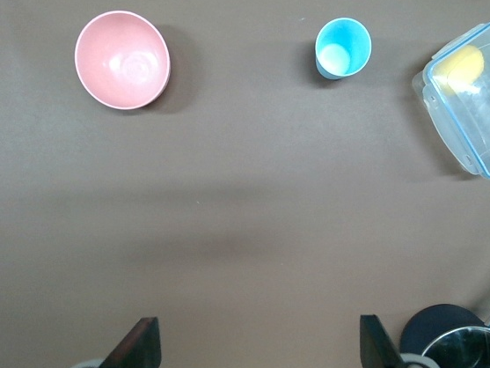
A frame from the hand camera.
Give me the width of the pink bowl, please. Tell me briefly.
Around 13.1 cm, I'd say.
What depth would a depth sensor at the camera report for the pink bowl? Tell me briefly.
Estimated at 51.6 cm.
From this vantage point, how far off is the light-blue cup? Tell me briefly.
52.3 cm or so.
